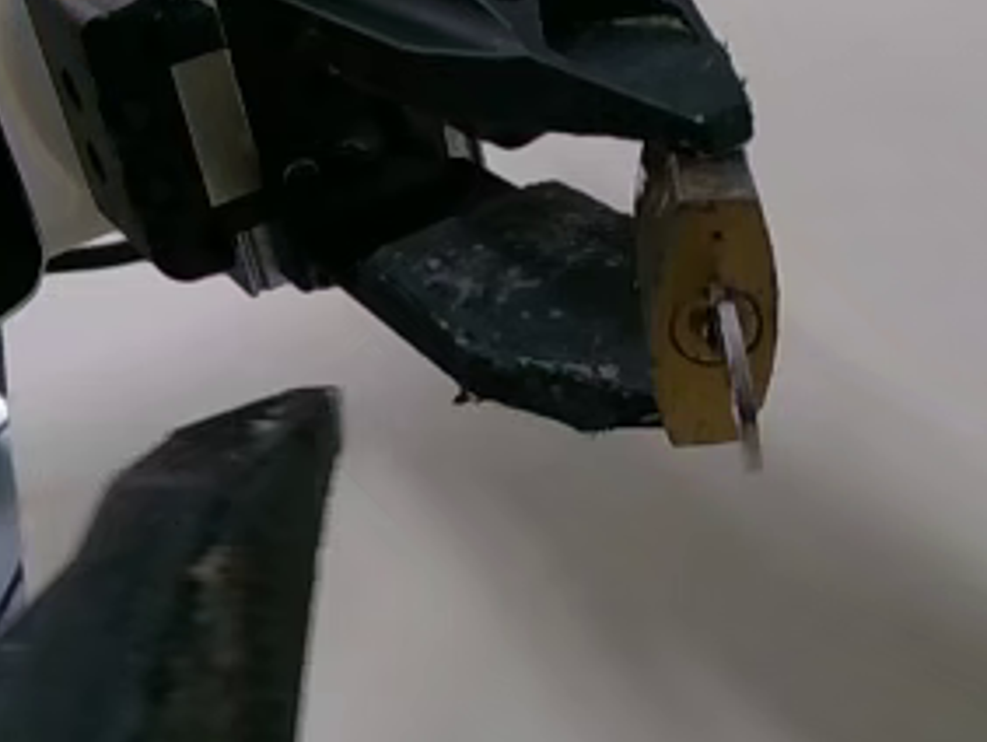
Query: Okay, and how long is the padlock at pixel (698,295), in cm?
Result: Maybe 2.6 cm.
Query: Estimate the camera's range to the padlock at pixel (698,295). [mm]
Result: 119 mm or so.
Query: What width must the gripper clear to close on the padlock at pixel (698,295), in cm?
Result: Just about 1.1 cm.
